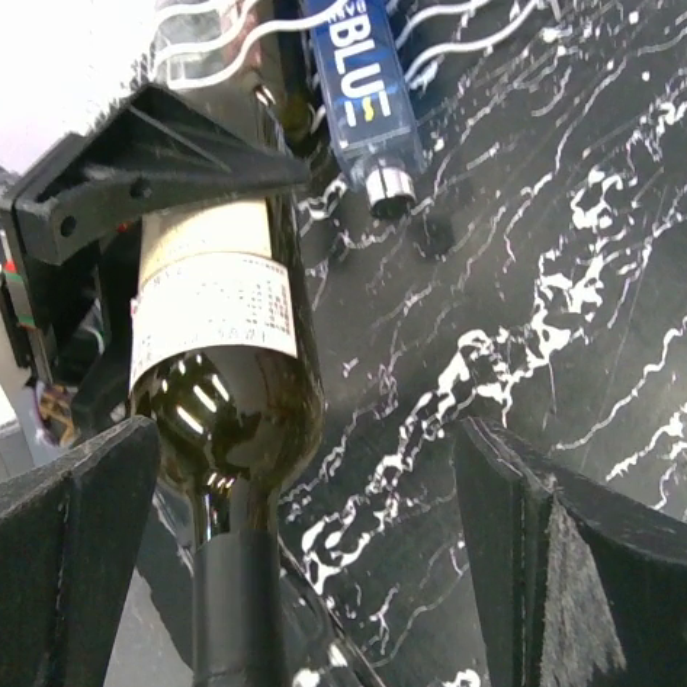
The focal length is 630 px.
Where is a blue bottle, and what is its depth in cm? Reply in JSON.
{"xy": [376, 144], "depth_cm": 43.0}
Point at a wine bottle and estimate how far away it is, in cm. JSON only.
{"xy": [225, 391], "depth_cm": 21.7}
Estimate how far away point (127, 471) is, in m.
0.125
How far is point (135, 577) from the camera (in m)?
0.544
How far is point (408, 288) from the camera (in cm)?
47.0
